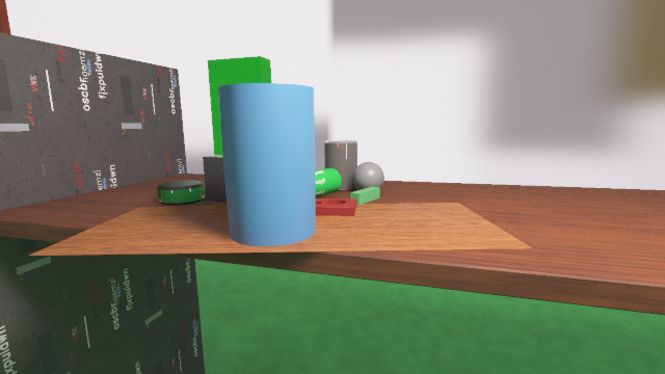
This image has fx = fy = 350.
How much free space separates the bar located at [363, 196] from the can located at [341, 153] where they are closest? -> Roughly 7 cm.
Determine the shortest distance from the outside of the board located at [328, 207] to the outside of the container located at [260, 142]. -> Roughly 4 cm.
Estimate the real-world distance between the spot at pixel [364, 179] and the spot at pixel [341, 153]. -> Roughly 8 cm.
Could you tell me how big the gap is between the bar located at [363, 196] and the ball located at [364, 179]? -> Roughly 1 cm.
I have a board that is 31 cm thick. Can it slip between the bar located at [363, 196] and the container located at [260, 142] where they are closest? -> Nope.
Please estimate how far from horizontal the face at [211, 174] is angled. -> Roughly 90°.
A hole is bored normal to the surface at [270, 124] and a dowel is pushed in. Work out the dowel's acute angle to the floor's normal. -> Roughly 90°.
